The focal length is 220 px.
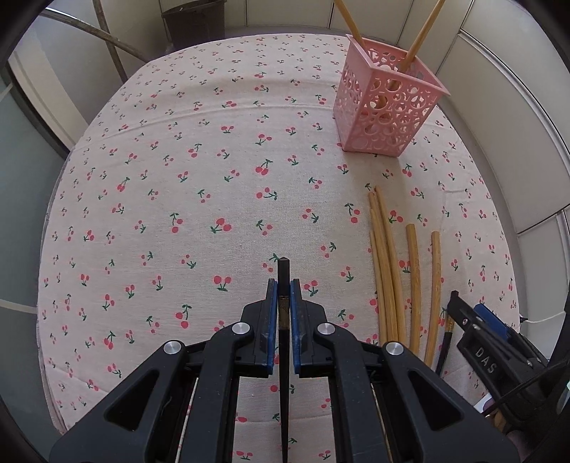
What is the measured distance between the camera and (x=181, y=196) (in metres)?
0.179

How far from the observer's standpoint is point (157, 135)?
20.3cm

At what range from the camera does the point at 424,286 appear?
163 mm

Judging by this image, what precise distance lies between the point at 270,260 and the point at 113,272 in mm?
145

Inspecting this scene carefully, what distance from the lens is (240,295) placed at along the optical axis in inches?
6.10

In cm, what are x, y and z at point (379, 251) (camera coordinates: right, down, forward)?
(7.7, 1.5, 16.7)

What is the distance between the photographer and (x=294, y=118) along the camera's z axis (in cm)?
21.7

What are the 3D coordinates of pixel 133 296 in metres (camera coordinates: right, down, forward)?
(-0.126, 0.054, 0.147)

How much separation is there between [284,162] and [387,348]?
17.2 cm

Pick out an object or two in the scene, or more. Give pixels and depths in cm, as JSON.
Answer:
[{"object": "black chopstick", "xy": [284, 270], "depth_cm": 12.5}, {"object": "pink perforated basket", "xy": [385, 118], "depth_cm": 15.9}, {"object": "cherry-print tablecloth", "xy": [200, 185], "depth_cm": 18.3}]

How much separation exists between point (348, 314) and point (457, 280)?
0.125 meters

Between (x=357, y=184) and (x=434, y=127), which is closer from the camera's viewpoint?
(x=357, y=184)

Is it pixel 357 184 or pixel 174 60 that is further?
pixel 174 60

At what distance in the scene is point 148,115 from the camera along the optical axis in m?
0.217

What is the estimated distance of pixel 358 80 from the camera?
0.142 meters

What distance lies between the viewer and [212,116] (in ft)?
0.700

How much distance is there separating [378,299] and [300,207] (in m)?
0.099

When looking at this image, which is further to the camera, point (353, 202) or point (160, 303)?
point (353, 202)
